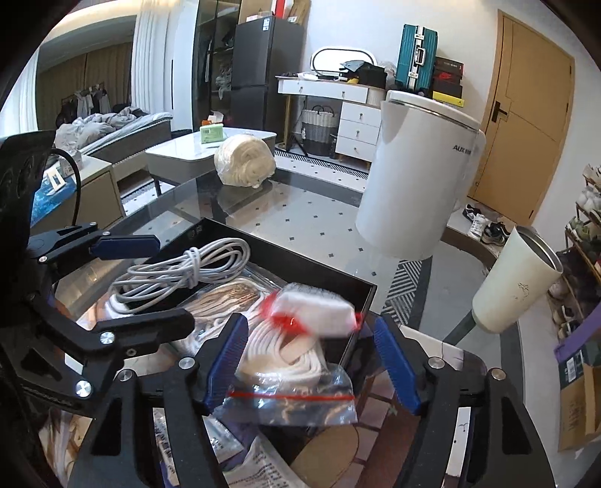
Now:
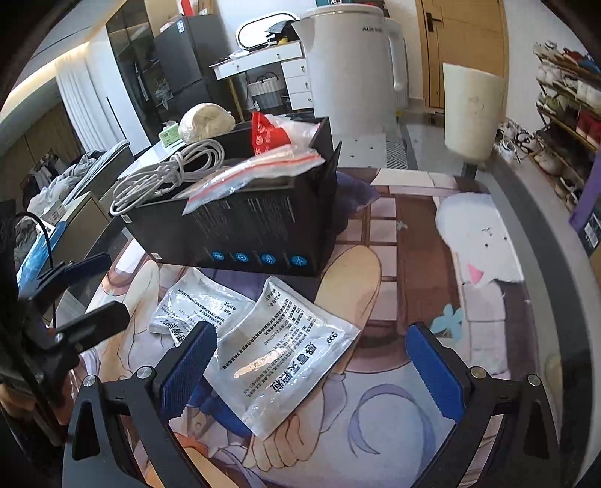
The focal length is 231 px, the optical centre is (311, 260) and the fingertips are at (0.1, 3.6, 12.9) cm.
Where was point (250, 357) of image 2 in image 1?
out of view
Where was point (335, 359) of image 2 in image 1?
out of view
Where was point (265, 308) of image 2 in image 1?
[251, 464]
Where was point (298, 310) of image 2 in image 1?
[277, 474]
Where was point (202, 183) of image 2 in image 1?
[214, 301]
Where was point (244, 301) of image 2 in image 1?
[231, 441]
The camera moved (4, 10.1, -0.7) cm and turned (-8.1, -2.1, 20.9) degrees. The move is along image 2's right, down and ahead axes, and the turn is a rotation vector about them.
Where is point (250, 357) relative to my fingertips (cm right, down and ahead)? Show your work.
Same point in image 1: out of view, so can't triangulate
Depth by eye ~ 11.9 cm
Right of the camera ~ -3.5 cm
Down from the camera ~ 5.5 cm
Offset = (right, down, depth) - fingertips = (-3.5, 5.5, 11.9) - (0.1, 3.6, 12.9) = (-3.6, 1.9, -1.0) cm
Between the fingers? maybe
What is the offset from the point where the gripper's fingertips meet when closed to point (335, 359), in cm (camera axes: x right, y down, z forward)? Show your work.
Same point in image 1: out of view, so can't triangulate
Depth by eye ~ 11.6 cm
Right of the camera ~ 1.3 cm
Down from the camera ~ 5.4 cm
Offset = (right, down, depth) - fingertips = (1.3, 5.4, 11.6) - (0.1, 3.6, 12.9) = (1.2, 1.8, -1.3) cm
Between the fingers? maybe
